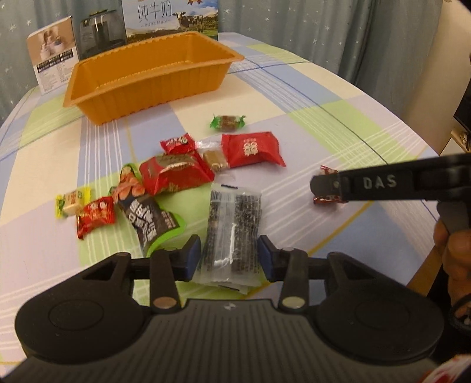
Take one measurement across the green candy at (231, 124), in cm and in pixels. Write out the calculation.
Physical size ≈ 4.2 cm
Endpoints: (210, 124), (244, 124)
Size in pixels = 244 - 210 = 34 px
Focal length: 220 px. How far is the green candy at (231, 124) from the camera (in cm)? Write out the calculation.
Depth = focal length * physical size / size in pixels = 220 * 4.2 / 34 = 27.2 cm
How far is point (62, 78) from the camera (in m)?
0.404
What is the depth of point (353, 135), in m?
0.275
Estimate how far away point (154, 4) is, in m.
0.400
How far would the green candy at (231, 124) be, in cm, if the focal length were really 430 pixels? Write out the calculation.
Depth = focal length * physical size / size in pixels = 430 * 4.2 / 34 = 53.1 cm
